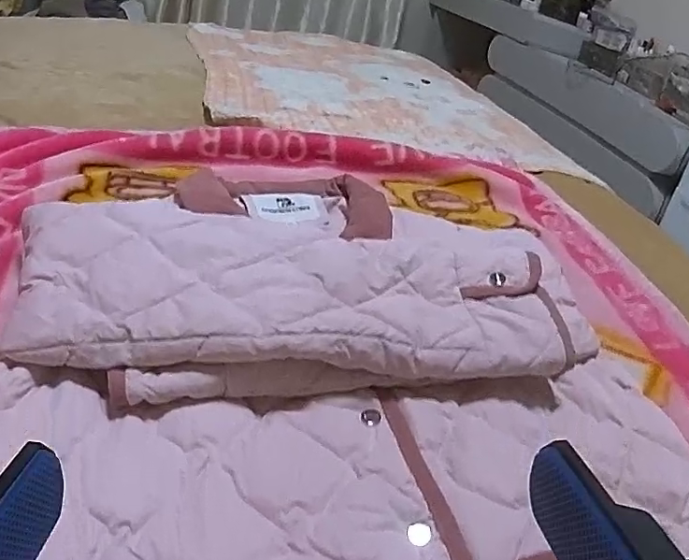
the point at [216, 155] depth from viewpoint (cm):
72.6
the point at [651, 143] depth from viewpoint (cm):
160.0
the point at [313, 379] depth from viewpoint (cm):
38.2
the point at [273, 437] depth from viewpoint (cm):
34.8
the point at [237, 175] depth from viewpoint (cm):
70.2
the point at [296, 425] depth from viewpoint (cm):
36.2
